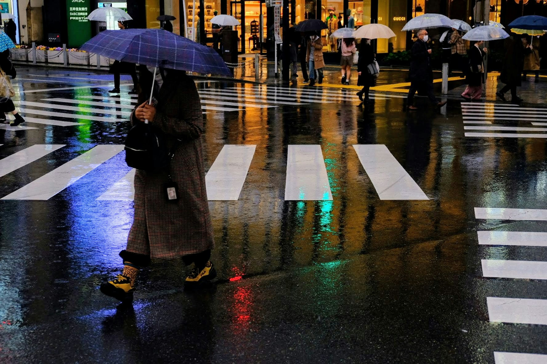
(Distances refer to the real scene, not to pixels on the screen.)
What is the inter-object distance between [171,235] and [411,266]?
2.07 metres

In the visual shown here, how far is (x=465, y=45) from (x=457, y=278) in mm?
24252

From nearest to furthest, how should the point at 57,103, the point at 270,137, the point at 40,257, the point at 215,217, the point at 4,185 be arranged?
the point at 40,257
the point at 215,217
the point at 4,185
the point at 270,137
the point at 57,103

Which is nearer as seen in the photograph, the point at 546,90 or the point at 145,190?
the point at 145,190

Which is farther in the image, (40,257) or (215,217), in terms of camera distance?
(215,217)

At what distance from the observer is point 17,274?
5.66m

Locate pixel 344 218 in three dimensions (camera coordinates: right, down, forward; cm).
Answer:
(75, 39, 739)

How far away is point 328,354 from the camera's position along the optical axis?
4184mm

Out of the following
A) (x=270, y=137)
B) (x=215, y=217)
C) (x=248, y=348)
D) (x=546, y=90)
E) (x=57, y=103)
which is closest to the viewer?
(x=248, y=348)

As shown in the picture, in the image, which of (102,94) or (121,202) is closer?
(121,202)

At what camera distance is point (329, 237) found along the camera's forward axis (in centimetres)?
671

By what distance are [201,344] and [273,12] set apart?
2705 cm

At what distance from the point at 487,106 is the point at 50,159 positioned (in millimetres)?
11462

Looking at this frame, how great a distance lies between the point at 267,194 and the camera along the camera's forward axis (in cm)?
843

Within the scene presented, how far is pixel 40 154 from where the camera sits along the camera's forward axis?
11.1 meters

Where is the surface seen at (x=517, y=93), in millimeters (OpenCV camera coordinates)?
(7418, -2701, 21125)

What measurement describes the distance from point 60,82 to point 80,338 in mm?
21671

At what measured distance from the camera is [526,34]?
2452 cm

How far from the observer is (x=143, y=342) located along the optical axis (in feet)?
14.4

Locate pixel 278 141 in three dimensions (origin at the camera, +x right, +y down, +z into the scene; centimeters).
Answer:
(9, -71, 1229)

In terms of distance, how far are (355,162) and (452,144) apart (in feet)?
8.18

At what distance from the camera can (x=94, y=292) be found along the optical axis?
5.25 meters

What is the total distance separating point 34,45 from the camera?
33.2 metres
